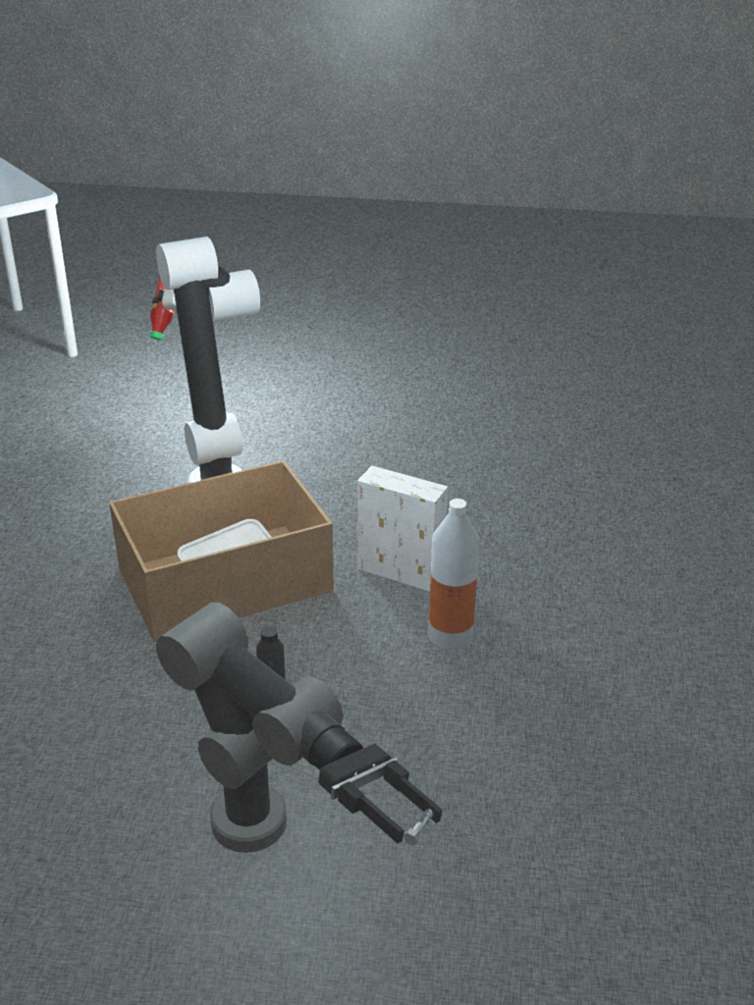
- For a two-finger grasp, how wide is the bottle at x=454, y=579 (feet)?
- Width-wise, the bottle at x=454, y=579 comes in at 0.3 ft.
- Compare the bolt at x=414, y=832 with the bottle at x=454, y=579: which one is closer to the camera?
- From the camera's viewpoint, the closer of the bolt at x=414, y=832 and the bottle at x=454, y=579 is the bolt.
